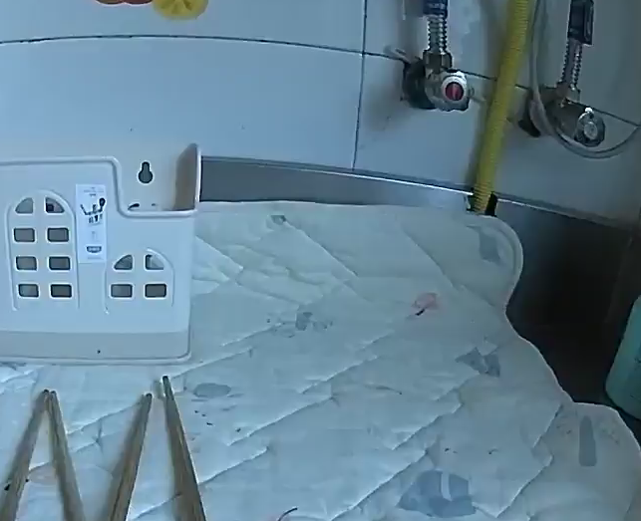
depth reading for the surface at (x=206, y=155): 21.1 inches.
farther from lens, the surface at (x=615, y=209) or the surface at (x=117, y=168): The surface at (x=615, y=209).
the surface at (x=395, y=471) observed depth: 13.0 inches.
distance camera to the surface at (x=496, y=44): 21.2 inches.
